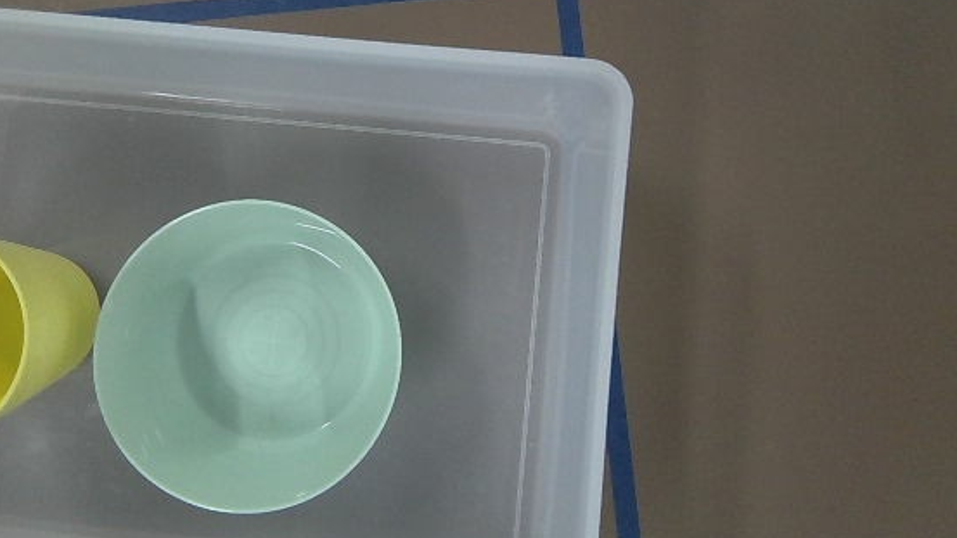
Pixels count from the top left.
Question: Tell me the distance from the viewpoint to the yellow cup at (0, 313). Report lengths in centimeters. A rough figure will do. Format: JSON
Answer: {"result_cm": 35}

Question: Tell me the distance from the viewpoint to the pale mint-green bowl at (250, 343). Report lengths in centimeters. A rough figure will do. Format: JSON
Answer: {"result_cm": 36}

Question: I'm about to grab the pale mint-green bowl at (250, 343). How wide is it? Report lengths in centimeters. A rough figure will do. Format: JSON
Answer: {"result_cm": 12}

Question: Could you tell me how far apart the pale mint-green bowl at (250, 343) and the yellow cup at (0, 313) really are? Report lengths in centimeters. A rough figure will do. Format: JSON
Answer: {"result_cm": 11}

